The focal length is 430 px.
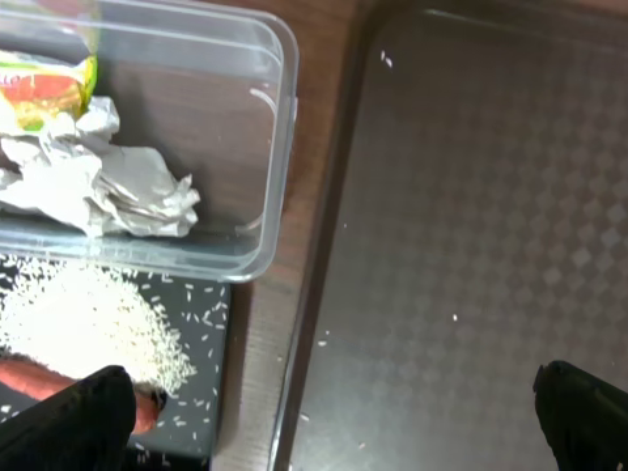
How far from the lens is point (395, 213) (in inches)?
12.04

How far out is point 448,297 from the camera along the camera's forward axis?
0.309 meters

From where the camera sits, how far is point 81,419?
0.257 ft

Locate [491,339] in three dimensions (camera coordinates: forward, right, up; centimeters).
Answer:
(31.0, 13.2, -7.7)

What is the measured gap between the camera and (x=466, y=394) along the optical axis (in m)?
0.315

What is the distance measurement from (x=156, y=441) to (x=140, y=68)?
274 mm

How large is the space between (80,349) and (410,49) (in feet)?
1.069

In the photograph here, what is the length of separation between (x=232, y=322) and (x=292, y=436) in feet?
0.325

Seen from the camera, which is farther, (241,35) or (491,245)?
(491,245)

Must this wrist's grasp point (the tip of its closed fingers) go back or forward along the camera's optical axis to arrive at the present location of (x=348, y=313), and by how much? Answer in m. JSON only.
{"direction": "forward", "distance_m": 0.218}

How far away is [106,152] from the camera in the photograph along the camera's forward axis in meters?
0.276

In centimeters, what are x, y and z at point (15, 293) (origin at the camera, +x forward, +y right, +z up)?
(32.2, -22.1, -4.3)

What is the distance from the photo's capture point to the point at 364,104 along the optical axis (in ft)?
0.985

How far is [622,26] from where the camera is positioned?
0.933ft

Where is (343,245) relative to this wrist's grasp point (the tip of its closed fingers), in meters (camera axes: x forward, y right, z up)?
(0.214, 0.019, 0.027)

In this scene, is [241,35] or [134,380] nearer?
[241,35]

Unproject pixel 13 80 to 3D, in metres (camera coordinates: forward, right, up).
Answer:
(0.288, -0.199, 0.103)

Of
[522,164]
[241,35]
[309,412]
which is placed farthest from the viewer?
[309,412]

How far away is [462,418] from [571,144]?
0.713 feet

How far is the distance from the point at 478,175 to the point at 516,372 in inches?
5.90

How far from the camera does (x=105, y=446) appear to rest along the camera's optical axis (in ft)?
0.284

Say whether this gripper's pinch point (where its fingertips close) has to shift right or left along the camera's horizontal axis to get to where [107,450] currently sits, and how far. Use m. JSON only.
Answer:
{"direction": "left", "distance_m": 0.045}

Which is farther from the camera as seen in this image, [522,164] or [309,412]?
[309,412]

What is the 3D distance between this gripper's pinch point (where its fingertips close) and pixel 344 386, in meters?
0.238

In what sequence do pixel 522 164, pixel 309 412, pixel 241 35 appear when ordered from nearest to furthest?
1. pixel 241 35
2. pixel 522 164
3. pixel 309 412

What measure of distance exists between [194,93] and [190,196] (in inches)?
3.02

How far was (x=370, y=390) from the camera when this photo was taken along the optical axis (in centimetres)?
31.8
